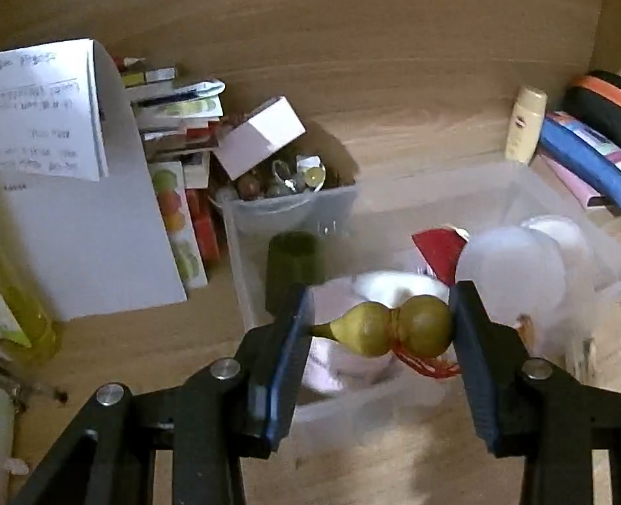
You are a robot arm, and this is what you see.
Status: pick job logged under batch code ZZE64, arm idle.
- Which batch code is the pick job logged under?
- ZZE64
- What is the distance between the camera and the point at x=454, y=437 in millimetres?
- 220 mm
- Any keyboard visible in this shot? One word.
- no
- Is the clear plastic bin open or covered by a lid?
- open
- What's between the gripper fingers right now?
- a small gourd with red string
